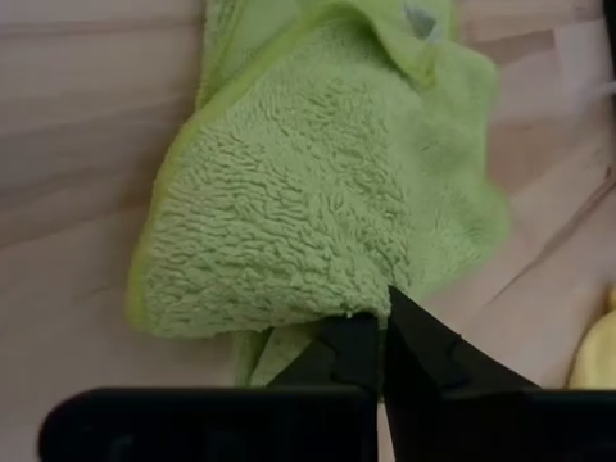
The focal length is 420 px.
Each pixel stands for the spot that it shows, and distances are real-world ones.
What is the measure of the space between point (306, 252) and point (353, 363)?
0.041m

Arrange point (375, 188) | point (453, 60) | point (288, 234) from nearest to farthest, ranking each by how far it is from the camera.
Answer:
point (288, 234)
point (375, 188)
point (453, 60)

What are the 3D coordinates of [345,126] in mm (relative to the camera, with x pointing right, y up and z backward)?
(12, 33, -132)

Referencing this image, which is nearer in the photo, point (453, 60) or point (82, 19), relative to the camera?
point (82, 19)

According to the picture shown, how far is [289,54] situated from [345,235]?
6.6 centimetres

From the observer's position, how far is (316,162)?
0.122 meters

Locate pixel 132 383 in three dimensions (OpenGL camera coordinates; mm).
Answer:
(-51, -44, -123)

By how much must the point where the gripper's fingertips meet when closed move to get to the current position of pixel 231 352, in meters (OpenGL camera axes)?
(-0.044, -0.020, -0.033)

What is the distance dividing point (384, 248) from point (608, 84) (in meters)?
0.361

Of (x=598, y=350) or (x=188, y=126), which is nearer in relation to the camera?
(x=188, y=126)

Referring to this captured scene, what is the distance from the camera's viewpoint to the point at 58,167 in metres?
0.115

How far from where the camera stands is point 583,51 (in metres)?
0.318

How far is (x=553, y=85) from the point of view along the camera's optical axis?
0.931 feet

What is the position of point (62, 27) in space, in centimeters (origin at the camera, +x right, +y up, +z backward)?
(-6.6, 5.5, -11.7)

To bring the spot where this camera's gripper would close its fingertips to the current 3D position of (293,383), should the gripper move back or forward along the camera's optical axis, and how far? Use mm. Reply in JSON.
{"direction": "back", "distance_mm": 50}

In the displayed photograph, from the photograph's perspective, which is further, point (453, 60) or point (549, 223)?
point (549, 223)

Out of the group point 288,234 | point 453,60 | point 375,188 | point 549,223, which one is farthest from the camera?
point 549,223

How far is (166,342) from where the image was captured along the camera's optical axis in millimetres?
129

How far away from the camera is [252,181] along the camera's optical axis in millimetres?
109

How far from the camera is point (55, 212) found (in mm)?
114

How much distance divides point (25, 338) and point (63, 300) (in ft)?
0.039

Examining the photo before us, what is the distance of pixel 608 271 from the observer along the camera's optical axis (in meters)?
0.332

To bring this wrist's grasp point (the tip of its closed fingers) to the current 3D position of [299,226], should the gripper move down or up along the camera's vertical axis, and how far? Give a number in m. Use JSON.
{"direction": "up", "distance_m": 0.021}

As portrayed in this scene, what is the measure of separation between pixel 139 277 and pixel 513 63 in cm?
25.6

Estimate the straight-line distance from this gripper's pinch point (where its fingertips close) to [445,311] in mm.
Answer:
113

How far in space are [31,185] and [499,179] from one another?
0.737 ft

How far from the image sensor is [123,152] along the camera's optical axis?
124 mm
